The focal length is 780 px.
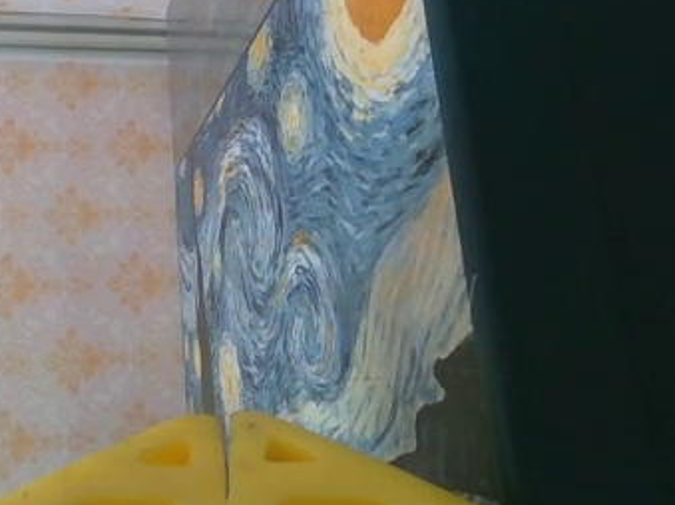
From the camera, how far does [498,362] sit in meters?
0.079

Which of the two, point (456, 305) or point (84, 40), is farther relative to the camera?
point (84, 40)

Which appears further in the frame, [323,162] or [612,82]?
[323,162]

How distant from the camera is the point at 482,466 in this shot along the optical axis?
8.2cm

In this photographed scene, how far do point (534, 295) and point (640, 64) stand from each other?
1.16 inches

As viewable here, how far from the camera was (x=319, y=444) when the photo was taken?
8.5 centimetres

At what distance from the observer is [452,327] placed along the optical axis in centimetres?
8.6

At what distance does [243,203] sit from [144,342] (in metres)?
0.617

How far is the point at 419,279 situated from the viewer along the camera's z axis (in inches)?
3.63

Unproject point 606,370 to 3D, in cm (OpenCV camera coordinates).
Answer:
(2.5, 1.1, 8.0)

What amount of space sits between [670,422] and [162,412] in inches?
28.24

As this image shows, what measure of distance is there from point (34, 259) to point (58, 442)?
0.560 feet

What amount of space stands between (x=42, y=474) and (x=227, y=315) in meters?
0.599

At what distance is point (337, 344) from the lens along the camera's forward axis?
0.118 metres

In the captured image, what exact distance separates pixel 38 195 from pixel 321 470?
725mm

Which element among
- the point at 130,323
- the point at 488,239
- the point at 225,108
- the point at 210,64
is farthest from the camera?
the point at 130,323

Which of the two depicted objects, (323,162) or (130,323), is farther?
(130,323)

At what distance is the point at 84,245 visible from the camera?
745 mm

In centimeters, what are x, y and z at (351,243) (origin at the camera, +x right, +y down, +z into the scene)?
(0.2, -0.1, 11.1)

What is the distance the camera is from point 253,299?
158 millimetres

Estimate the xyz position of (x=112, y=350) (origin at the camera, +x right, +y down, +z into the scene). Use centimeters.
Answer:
(-21.4, 9.4, 73.6)

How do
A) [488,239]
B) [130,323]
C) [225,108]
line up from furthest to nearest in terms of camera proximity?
[130,323], [225,108], [488,239]

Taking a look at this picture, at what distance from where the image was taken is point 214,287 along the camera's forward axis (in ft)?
0.617
